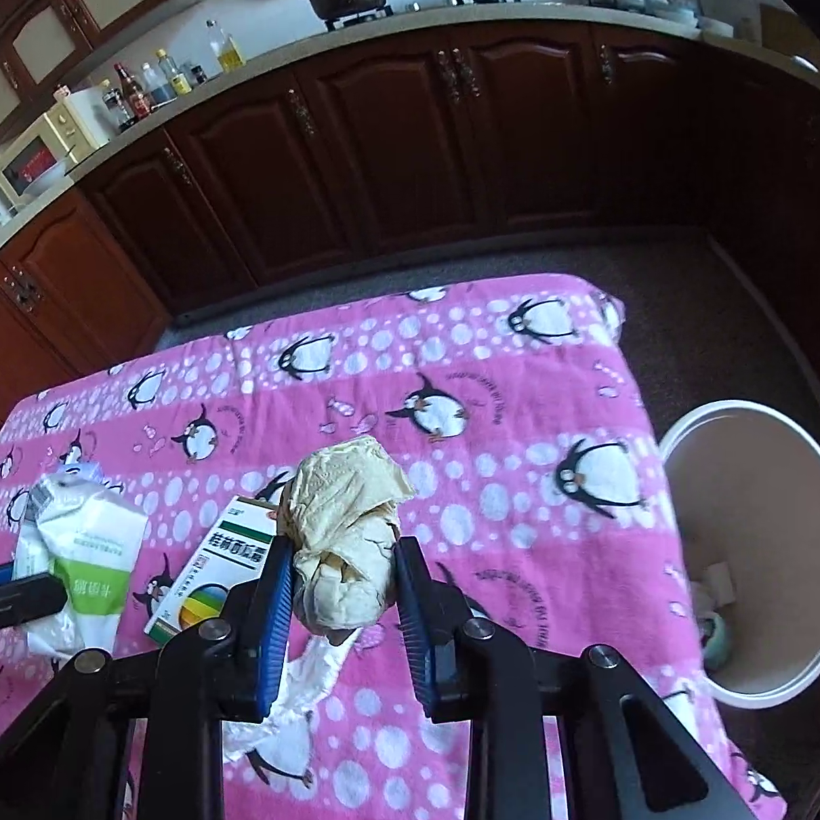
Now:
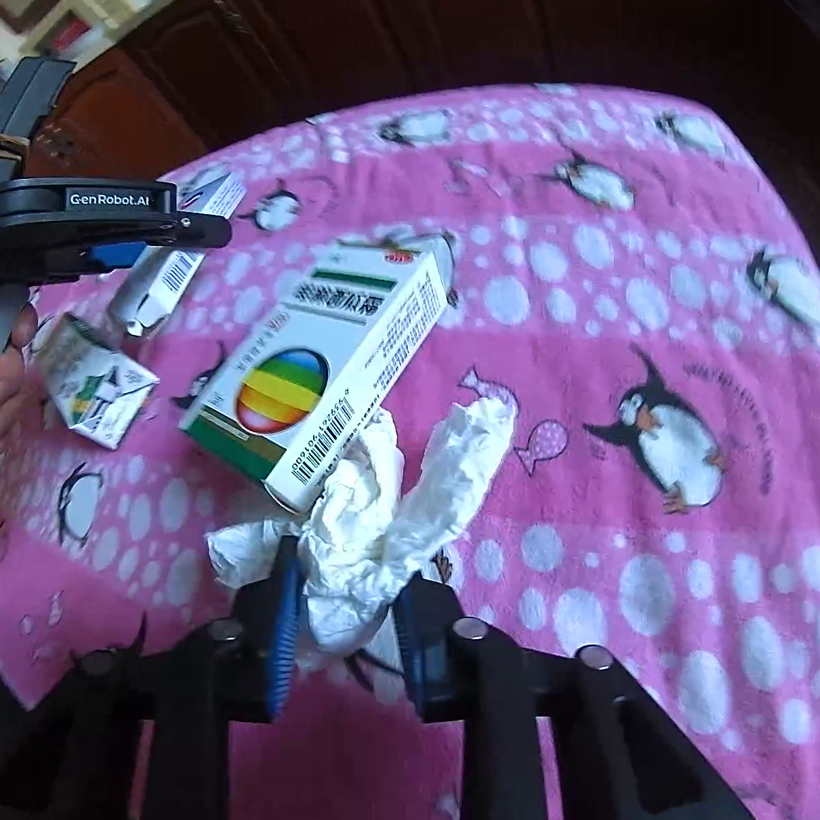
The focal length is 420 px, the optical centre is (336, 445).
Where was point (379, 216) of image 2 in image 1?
[272, 456]
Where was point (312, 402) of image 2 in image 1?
hidden
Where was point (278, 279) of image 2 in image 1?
[202, 507]
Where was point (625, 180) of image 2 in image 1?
[461, 404]
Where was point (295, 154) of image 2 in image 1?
[215, 377]
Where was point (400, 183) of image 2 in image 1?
[288, 423]
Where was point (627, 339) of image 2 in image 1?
[435, 558]
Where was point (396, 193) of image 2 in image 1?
[284, 433]
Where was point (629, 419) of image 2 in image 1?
hidden
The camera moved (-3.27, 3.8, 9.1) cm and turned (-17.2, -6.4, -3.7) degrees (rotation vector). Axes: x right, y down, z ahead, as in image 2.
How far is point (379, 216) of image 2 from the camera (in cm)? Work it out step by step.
Match in image 1: (272, 456)
Lens distortion: too large to triangulate
Estimated depth ≈ 19.5 cm
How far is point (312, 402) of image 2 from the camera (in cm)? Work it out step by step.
Match in image 1: hidden, so can't triangulate
Estimated depth ≈ 12.0 cm
